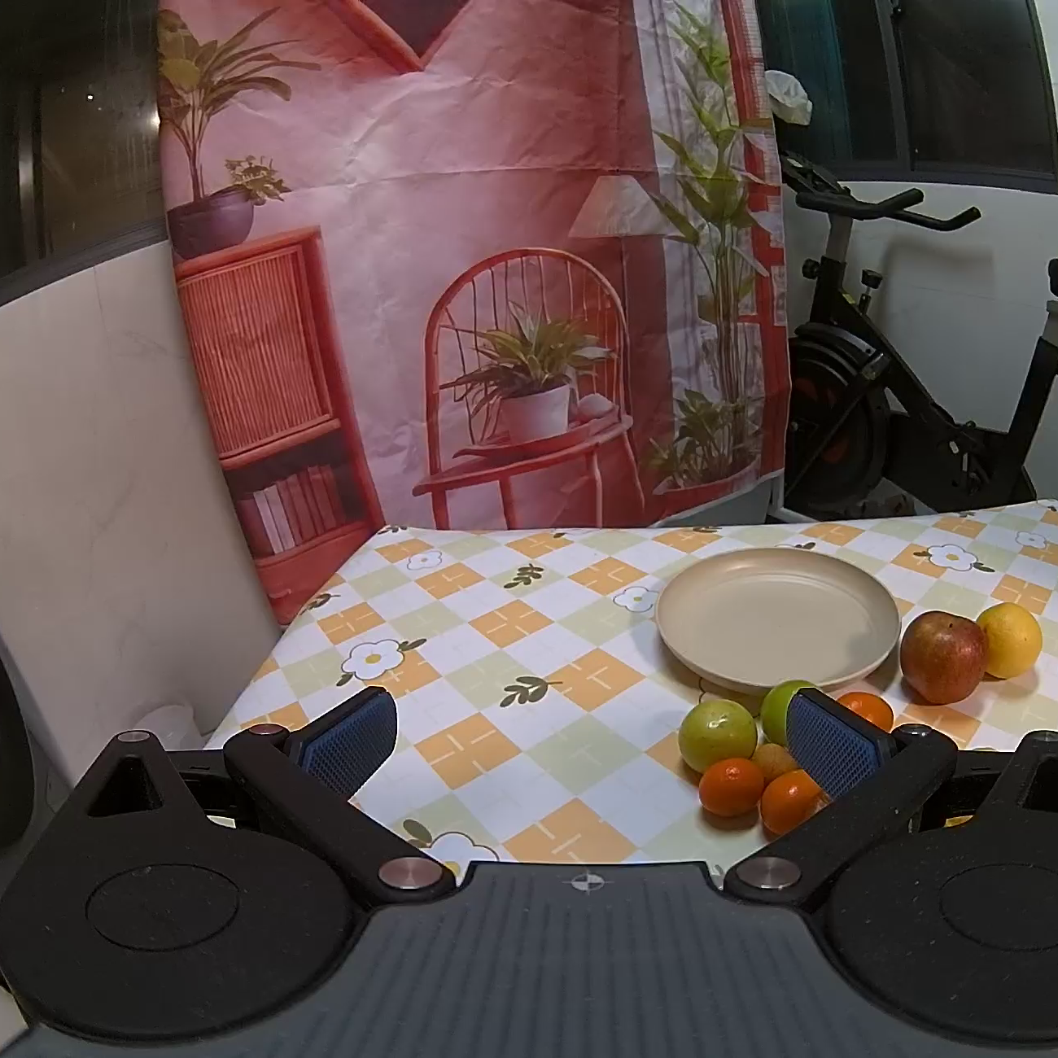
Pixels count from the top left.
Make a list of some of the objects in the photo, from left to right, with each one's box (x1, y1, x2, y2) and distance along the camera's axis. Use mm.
pink printed tapestry: [159, 0, 788, 622], 856 mm
beige round plate: [655, 548, 900, 693], 492 mm
green apple: [678, 699, 758, 773], 343 mm
orange tangerine: [698, 758, 765, 816], 316 mm
green apple: [759, 680, 815, 748], 355 mm
orange tangerine: [760, 769, 828, 835], 301 mm
orange tangerine: [837, 691, 894, 732], 351 mm
red apple: [900, 611, 987, 705], 352 mm
yellow lemon: [977, 602, 1043, 679], 356 mm

